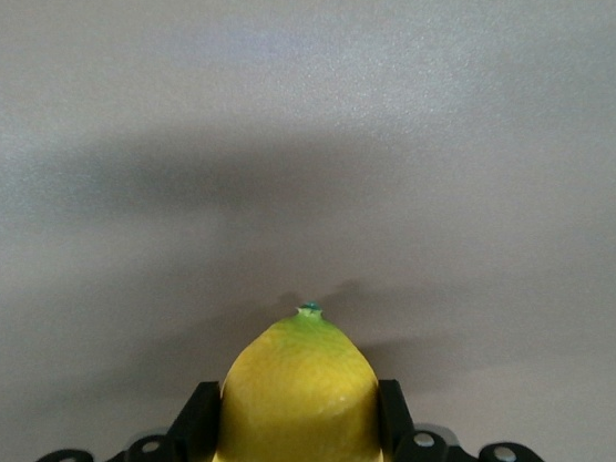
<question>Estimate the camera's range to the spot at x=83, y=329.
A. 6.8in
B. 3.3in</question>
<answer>A. 6.8in</answer>
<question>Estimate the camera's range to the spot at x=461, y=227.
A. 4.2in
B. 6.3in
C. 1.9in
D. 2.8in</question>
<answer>B. 6.3in</answer>
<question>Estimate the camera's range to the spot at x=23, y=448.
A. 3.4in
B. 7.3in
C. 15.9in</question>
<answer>B. 7.3in</answer>
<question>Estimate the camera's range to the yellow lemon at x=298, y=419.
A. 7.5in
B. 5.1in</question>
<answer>B. 5.1in</answer>
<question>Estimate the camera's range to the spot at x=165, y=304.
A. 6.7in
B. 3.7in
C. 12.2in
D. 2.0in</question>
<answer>A. 6.7in</answer>
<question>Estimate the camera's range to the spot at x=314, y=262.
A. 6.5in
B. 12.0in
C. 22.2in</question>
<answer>A. 6.5in</answer>
